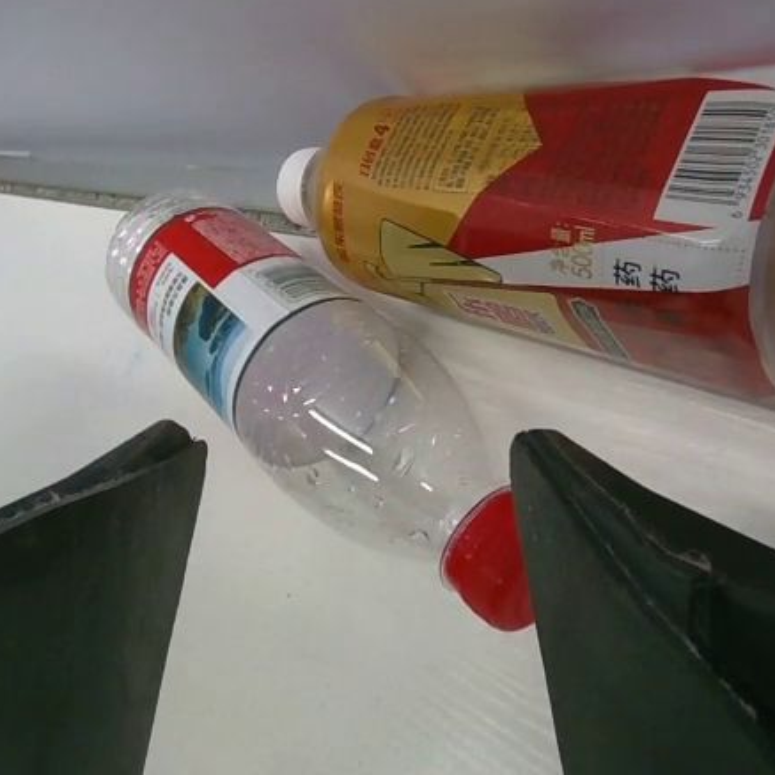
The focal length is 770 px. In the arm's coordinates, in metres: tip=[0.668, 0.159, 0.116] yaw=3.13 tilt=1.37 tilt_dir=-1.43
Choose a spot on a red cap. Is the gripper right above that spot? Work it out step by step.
Red cap: pixel (485, 575)
Going straight down, the gripper lands at: (484, 495)
Offset right in the image ≈ 0.000 m
Offset up in the image ≈ -0.019 m
Image right, in the arm's axes = (cos(yaw), sin(yaw)) = (cos(3.13), sin(3.13)) = (-1.000, 0.012)
Image up, in the arm's axes = (-sin(yaw), cos(yaw)) = (-0.012, -1.000)
Move = offset right × image right + offset up × image up = 0.000 × (-1.000, 0.012) + (-0.019) × (-0.012, -1.000) = (0.000, 0.019) m
Goal = tip + move = (0.668, 0.159) + (0.000, 0.019) = (0.668, 0.178) m
Distance to move = √(0.000² + 0.019²) = 0.019 m
Lined up (within 0.02 m)? 0.019 < 0.02, so yes
